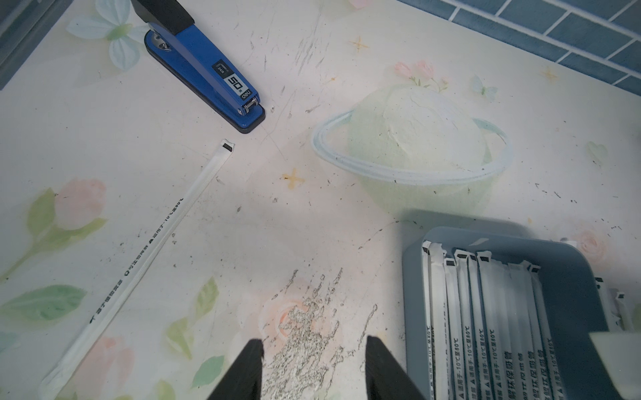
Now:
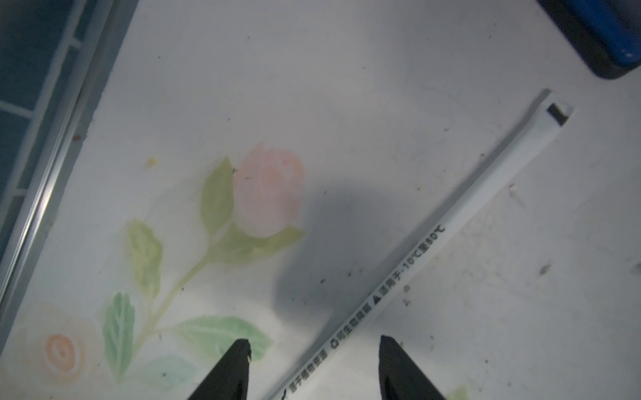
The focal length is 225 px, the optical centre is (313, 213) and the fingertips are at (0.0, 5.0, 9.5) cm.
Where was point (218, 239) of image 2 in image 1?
[41, 237]
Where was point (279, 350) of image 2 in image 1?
[92, 296]
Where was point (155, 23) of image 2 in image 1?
out of view
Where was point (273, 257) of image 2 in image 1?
[86, 238]
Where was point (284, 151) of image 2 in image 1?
[92, 179]
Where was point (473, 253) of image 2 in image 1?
[205, 209]
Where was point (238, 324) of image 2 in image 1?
[57, 289]
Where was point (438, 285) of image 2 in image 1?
[190, 228]
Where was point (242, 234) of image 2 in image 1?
[61, 230]
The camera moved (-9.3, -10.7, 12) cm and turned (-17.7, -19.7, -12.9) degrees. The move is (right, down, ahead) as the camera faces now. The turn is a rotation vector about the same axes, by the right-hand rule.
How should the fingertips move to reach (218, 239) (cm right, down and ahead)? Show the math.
In image 1: (41, 237)
Lens distortion: small
Without the rotation = (41, 237) rotated by (17.7, 19.7, 12.9) degrees = (180, 129)
Disparity in y = 129 − 239 = -110 px
Pixels from centre = 129 − 213 = -84 px
Depth = (focal length × move down − pixels from centre × move ahead) / disparity = (225 × (-10.7) − (-84) × 12) / (-110) = (-2407.5 − (-1008)) / (-110) = -1399.5 / (-110) = 12.7 cm
Right of the camera ≈ -5.4 cm
Down from the camera ≈ 1.3 cm
Offset = (right, down, depth) − fingertips = (-5.4, 1.3, 12.7) − (0.0, 5.0, 9.5) = (-5.4, -3.7, 3.2) cm
Would the fingertips close on that exact spot? no
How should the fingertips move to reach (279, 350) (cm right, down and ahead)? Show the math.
In image 1: (92, 296)
Lens distortion: small
Without the rotation = (92, 296) rotated by (17.7, 19.7, 12.9) degrees = (210, 182)
Disparity in y = 182 − 350 = -168 px
Pixels from centre = 182 − 213 = -31 px
Depth = (focal length × move down − pixels from centre × move ahead) / disparity = (225 × (-10.7) − (-31) × 12) / (-168) = (-2407.5 − (-372)) / (-168) = -2035.5 / (-168) = 12.1 cm
Right of the camera ≈ -1.8 cm
Down from the camera ≈ 6.9 cm
Offset = (right, down, depth) − fingertips = (-1.8, 6.9, 12.1) − (0.0, 5.0, 9.5) = (-1.8, 1.9, 2.6) cm
Would the fingertips close on that exact spot? no
